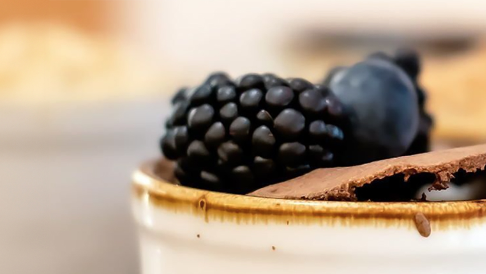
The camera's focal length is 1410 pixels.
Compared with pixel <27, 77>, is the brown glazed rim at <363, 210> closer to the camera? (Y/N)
Y
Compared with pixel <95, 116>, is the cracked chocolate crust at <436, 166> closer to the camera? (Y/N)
Y
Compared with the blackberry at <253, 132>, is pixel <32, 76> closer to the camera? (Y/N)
N
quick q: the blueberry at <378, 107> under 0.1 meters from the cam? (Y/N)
N
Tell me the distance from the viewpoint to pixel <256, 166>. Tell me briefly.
The camera is separated from pixel <256, 166> by 0.237 meters.
